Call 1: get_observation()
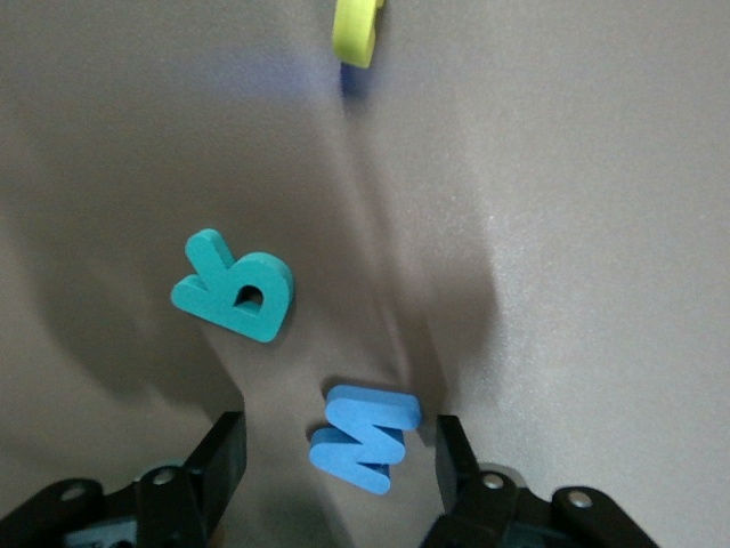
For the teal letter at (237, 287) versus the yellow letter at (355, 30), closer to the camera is the yellow letter.
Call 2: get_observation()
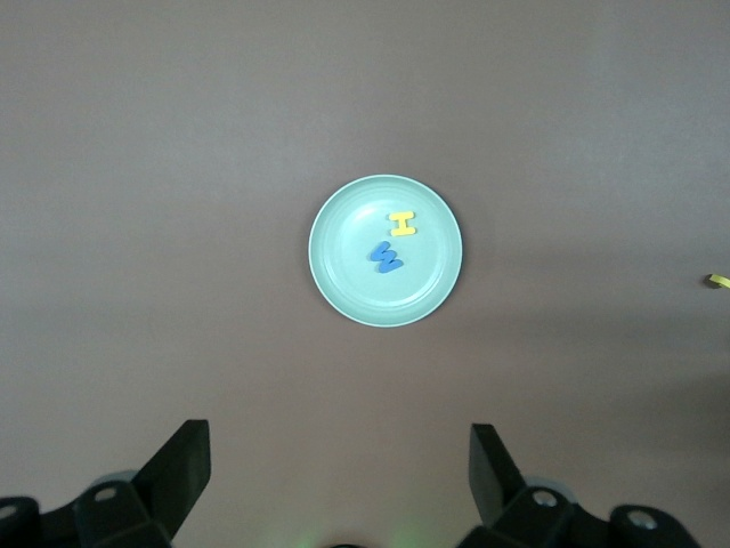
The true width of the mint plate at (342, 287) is 201mm.
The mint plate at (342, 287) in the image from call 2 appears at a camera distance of 604mm.
